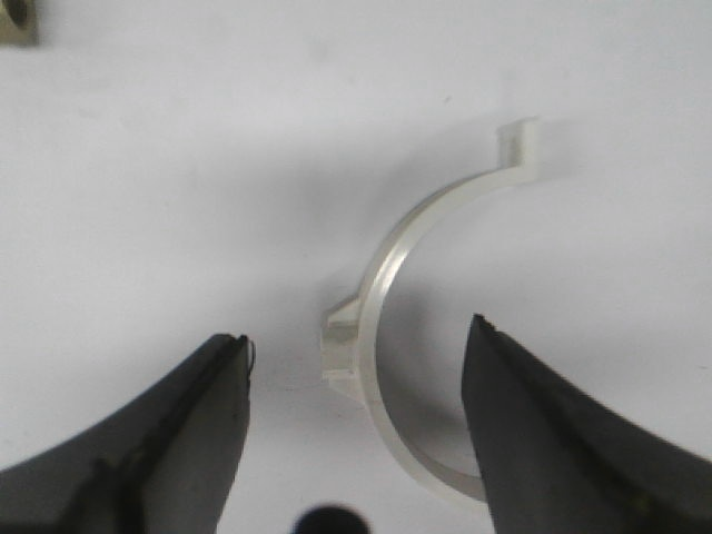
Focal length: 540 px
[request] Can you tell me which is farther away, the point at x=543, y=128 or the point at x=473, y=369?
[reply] the point at x=543, y=128
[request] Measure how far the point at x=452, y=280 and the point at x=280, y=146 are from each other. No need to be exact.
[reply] 8 cm
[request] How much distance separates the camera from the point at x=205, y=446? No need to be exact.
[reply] 9 cm
